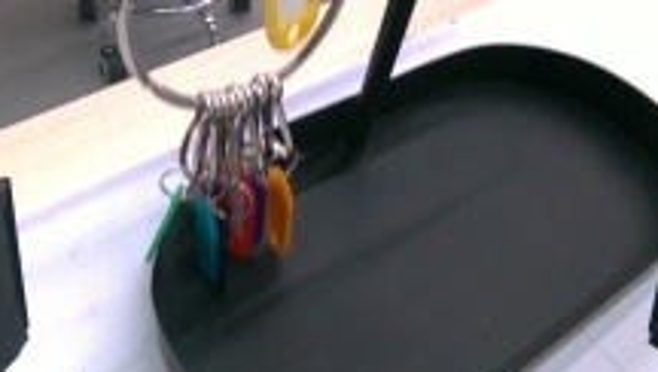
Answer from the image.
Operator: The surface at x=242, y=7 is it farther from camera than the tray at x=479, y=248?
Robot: Yes.
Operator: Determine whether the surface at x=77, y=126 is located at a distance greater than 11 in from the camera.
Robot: Yes.
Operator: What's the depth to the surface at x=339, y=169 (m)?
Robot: 0.351 m.
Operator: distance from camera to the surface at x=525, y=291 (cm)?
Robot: 31.9 cm.
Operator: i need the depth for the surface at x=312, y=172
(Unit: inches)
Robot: 13.6 in.
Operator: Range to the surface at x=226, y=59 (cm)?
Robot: 43.0 cm.
